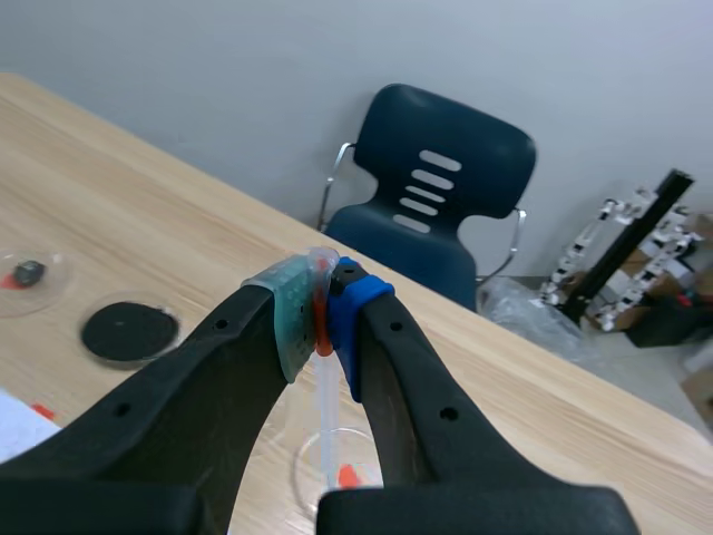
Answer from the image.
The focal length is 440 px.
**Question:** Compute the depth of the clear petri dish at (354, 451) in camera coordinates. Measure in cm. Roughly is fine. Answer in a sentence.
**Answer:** In this image, the depth of the clear petri dish at (354, 451) is roughly 40 cm.

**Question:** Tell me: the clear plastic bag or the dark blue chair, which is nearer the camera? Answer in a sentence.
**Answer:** Looking at the clear plastic bag and the dark blue chair, the camera sits closer to the dark blue chair.

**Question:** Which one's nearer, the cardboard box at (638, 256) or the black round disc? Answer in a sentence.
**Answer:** When the cardboard box at (638, 256) and the black round disc are compared by distance to the camera, the closer is the black round disc.

